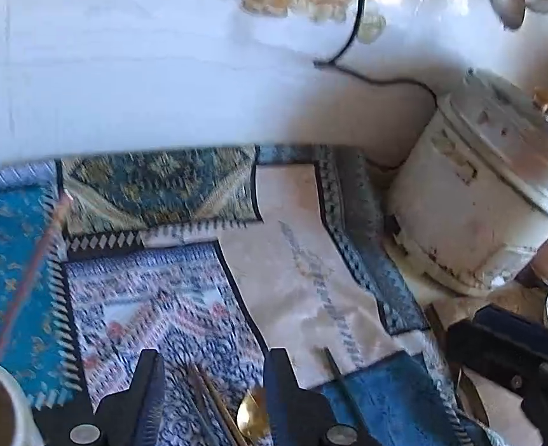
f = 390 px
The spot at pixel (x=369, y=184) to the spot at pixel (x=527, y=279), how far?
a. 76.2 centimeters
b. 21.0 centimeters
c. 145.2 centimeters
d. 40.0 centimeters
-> d
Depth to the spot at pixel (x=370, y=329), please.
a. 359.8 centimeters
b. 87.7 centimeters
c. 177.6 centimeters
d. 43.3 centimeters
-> d
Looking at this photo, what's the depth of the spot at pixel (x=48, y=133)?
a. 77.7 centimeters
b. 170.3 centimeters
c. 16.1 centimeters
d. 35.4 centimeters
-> d
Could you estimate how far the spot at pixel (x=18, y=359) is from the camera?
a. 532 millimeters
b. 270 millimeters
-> b
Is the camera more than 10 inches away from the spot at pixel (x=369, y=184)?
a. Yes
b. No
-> a
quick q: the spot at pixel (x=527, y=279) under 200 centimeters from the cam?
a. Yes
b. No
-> a
